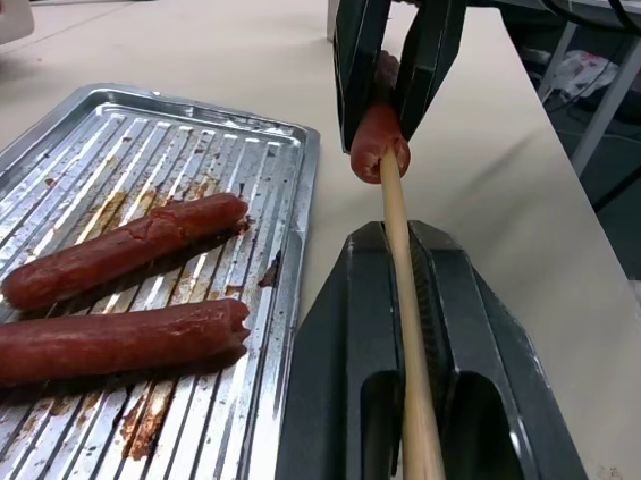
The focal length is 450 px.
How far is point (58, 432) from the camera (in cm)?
13.0
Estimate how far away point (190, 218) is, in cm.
18.5
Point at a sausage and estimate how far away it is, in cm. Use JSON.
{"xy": [57, 276], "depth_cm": 15.5}
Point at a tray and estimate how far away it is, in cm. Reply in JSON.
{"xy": [119, 151], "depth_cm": 23.2}
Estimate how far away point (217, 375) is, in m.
0.147
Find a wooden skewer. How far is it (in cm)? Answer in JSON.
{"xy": [422, 446], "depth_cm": 6.0}
